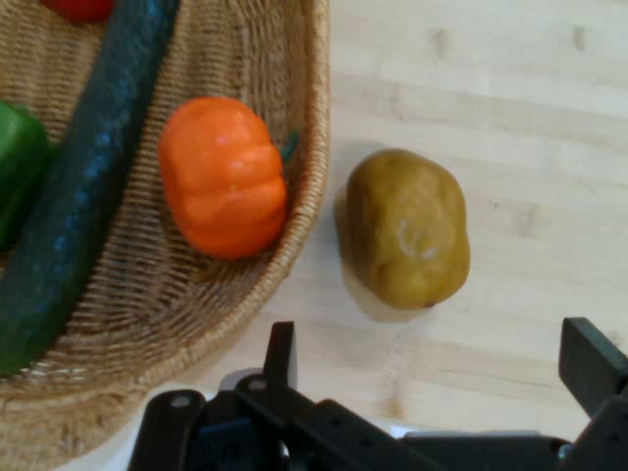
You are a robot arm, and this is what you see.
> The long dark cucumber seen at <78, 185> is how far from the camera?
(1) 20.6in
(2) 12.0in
2
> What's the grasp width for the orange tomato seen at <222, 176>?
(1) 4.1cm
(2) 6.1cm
2
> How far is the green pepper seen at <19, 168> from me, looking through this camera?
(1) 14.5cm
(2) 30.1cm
2
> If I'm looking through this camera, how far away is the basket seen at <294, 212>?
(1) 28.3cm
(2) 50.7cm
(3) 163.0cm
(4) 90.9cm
1
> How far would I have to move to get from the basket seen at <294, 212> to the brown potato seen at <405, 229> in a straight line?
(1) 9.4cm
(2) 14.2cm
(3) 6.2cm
3
